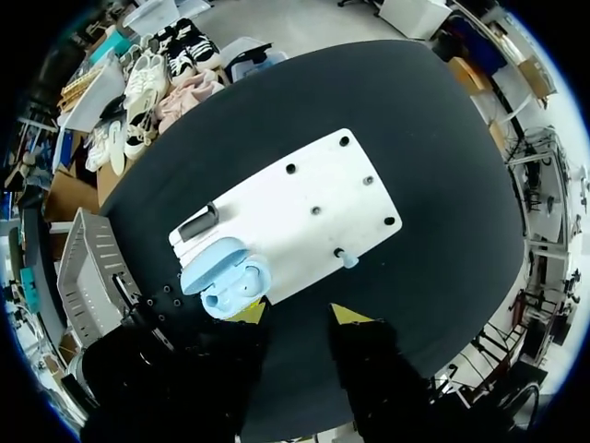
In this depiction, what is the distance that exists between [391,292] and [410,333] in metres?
0.10

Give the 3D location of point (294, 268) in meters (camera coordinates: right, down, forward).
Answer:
(-0.006, 0.046, 0.244)

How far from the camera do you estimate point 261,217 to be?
0.788 ft

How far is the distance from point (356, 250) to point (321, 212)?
6.7 centimetres

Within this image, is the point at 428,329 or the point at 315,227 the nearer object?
the point at 315,227

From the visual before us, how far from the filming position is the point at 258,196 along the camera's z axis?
23.9 centimetres

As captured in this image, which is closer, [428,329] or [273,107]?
[273,107]

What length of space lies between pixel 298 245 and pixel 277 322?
117 millimetres

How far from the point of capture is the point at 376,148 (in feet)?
0.80

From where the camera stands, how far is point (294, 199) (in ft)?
0.79

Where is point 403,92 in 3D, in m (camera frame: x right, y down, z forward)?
(0.182, -0.242, 0.239)

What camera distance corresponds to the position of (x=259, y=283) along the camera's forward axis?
0.11m

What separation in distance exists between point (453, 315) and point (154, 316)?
446 millimetres

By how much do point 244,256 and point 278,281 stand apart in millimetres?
146

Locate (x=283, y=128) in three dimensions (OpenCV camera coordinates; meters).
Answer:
(-0.022, -0.142, 0.242)

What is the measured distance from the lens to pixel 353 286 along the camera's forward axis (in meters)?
0.26

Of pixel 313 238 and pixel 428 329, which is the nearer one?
pixel 313 238

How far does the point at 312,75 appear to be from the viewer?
0.24 m

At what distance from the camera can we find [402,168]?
9.69 inches

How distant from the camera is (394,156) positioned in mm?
245

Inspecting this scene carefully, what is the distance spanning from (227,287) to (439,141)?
1.202 ft
